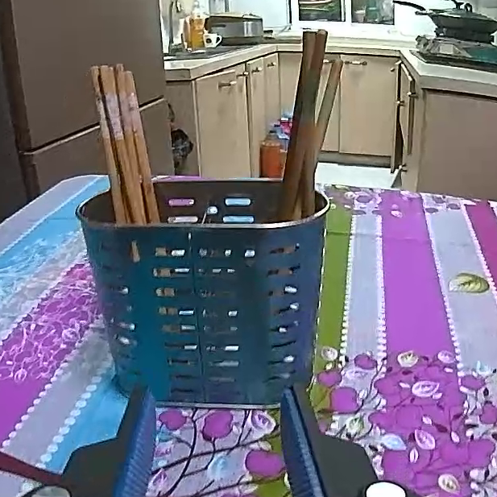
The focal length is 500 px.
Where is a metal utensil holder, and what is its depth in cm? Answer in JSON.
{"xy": [209, 296], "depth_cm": 29.4}
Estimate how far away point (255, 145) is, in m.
2.58
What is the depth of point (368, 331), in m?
0.41
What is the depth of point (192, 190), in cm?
33.8
